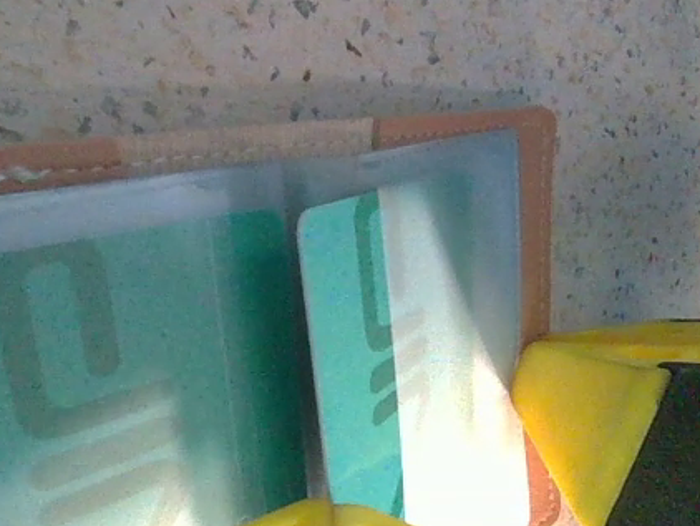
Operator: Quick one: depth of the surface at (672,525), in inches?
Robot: That's 4.5 in.
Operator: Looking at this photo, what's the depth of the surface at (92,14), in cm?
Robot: Depth: 9.5 cm.
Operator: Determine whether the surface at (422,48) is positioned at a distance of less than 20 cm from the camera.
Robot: Yes.
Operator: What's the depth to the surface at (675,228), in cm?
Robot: I'd estimate 19.9 cm.
